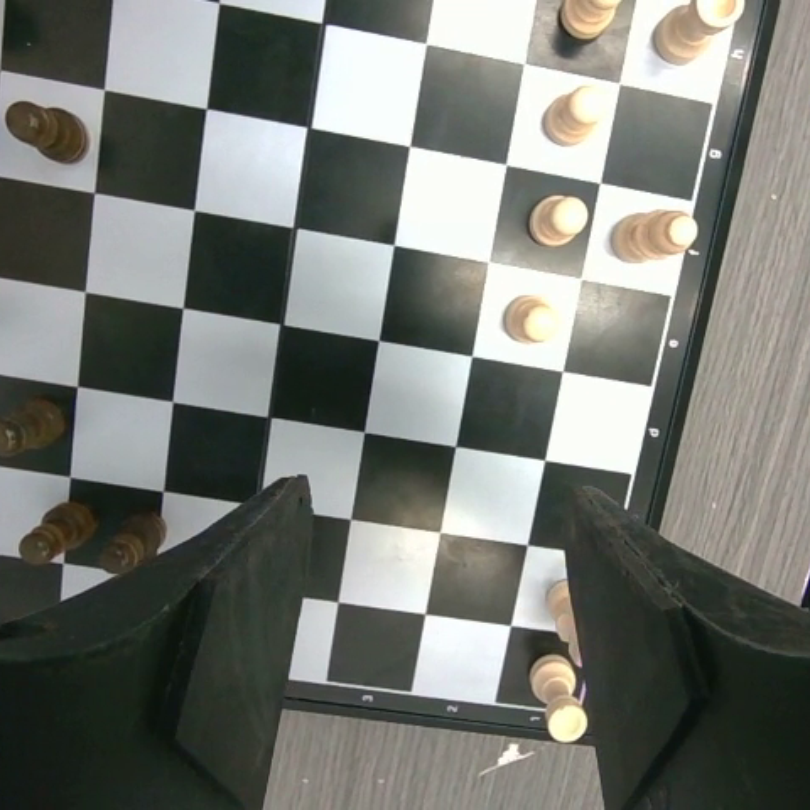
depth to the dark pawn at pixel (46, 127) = 8.2 in
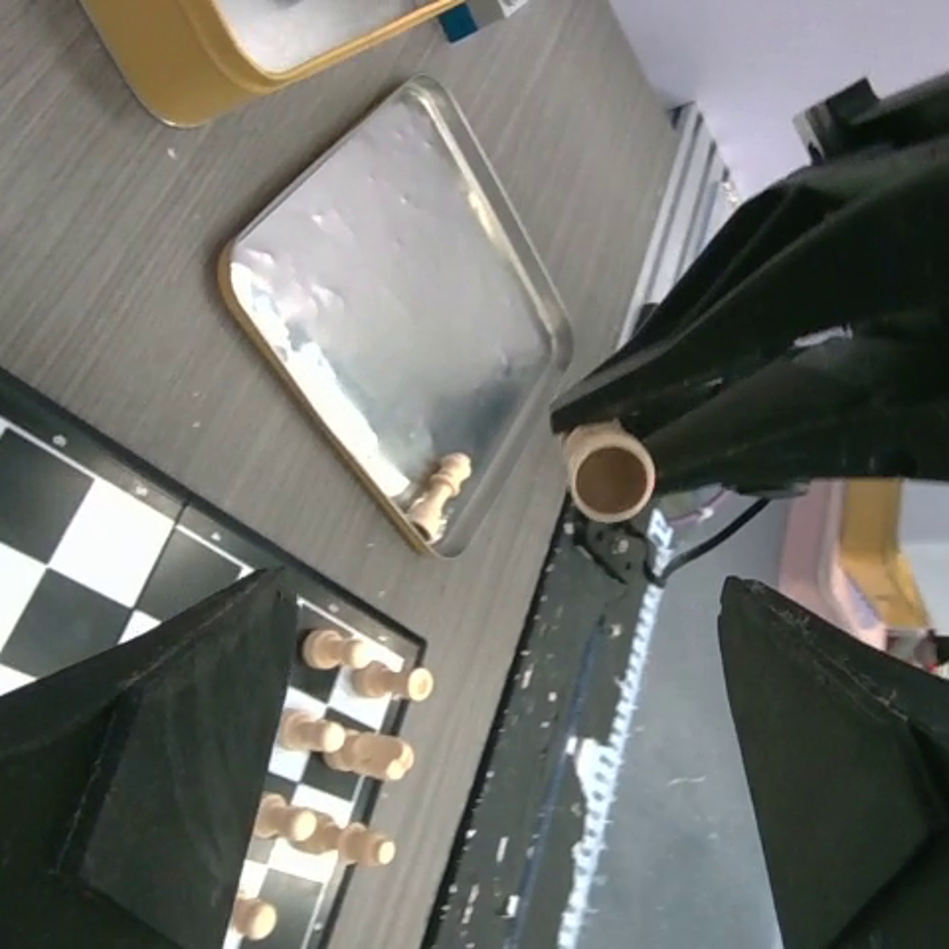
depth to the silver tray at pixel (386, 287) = 16.2 in
